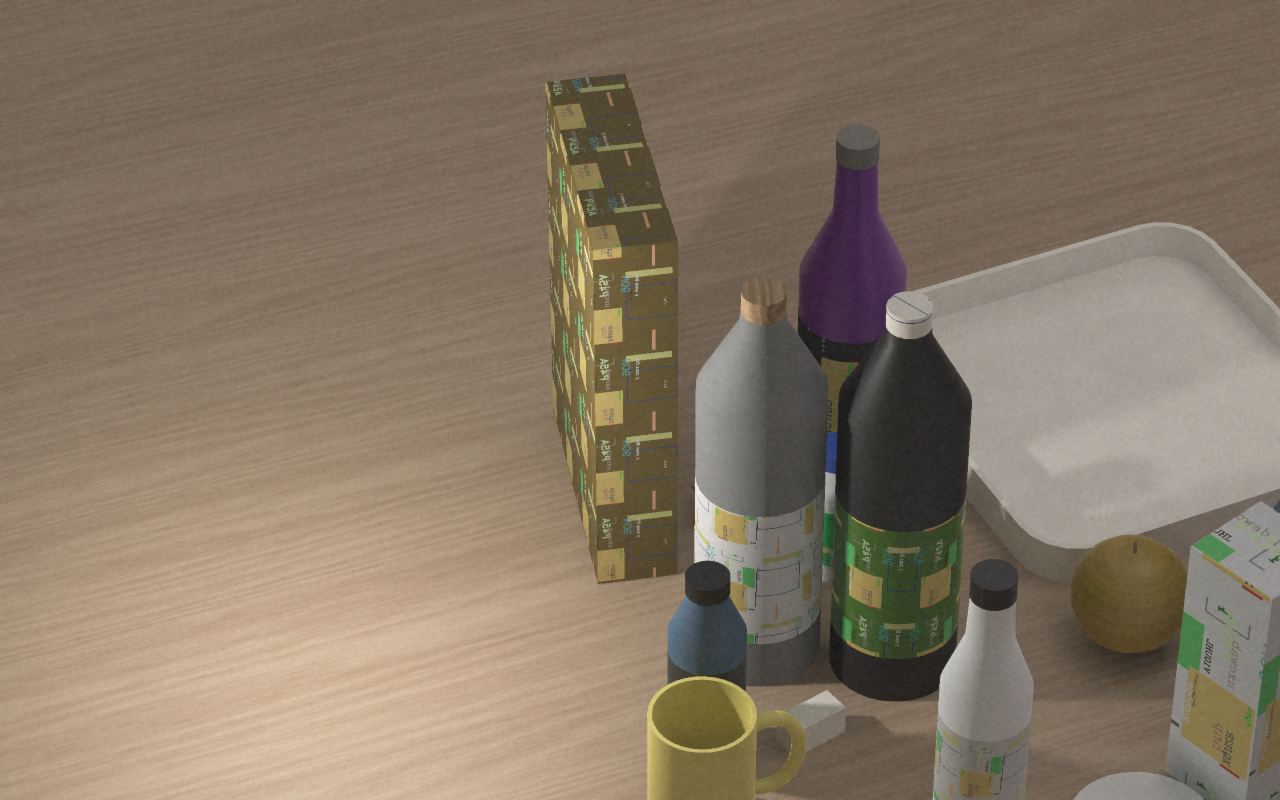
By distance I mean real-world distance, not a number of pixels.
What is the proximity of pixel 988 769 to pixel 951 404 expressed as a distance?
0.239 meters

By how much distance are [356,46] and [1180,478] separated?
85.5cm

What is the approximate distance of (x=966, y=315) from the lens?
3023 mm

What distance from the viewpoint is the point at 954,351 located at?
298.8 centimetres

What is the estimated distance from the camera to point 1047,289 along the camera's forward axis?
3048 mm

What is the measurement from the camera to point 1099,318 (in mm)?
3019

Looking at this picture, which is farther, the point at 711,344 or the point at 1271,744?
the point at 711,344

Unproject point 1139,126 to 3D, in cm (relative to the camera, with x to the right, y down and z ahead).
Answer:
(41.1, -22.5, 322.2)

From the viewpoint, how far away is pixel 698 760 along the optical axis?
8.253ft

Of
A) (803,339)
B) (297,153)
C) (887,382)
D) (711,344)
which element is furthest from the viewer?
(297,153)

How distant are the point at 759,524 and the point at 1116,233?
571 millimetres

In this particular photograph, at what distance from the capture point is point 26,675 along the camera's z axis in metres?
2.718

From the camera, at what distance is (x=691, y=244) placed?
3100 mm

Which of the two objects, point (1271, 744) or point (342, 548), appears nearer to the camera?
point (1271, 744)

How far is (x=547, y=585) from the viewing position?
2.788 meters

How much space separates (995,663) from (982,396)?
503 millimetres

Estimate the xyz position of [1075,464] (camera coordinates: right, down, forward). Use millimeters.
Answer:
(321, 47, 2884)
